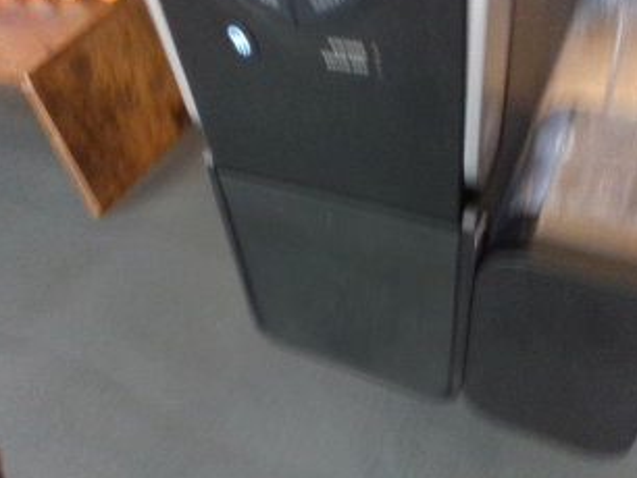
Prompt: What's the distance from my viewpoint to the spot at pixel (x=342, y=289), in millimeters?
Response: I'd say 299 millimeters.

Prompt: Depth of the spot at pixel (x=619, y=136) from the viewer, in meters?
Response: About 0.303 meters from the camera.

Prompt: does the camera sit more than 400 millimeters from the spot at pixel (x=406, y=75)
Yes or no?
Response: no

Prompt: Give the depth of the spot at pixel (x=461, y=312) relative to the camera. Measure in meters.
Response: It's about 0.270 meters away.

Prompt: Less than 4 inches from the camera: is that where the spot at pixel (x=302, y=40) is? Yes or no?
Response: no

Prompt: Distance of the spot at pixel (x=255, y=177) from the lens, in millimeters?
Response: Roughly 269 millimeters.

